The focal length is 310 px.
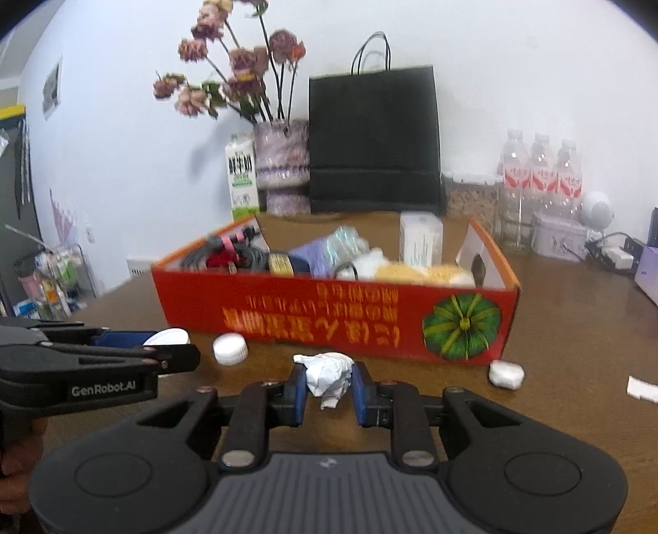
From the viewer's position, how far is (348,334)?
236 mm

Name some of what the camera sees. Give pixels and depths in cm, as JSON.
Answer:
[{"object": "red cardboard box", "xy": [337, 316], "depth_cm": 23.1}, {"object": "crumpled white paper wad", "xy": [327, 369], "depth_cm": 13.3}]

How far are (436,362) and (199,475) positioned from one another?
21.5cm

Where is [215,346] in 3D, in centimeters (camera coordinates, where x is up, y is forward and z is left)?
(-4.3, 25.2, 9.9)

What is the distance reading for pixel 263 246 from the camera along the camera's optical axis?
0.468 m

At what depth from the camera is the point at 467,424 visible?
6.6 cm

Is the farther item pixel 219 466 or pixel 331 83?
pixel 331 83

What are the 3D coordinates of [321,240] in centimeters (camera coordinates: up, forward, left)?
(8.1, 43.8, 1.2)

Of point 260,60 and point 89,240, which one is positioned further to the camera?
point 89,240

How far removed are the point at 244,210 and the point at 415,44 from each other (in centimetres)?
55.7

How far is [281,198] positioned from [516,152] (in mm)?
501

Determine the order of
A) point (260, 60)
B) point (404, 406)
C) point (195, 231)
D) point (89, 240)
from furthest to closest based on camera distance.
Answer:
point (89, 240)
point (195, 231)
point (260, 60)
point (404, 406)

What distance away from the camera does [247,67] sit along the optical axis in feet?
1.407

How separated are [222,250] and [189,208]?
70.3 centimetres

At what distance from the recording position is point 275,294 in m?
0.236

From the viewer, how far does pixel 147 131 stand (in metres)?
0.825

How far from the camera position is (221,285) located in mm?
248

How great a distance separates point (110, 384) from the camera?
9.6 centimetres
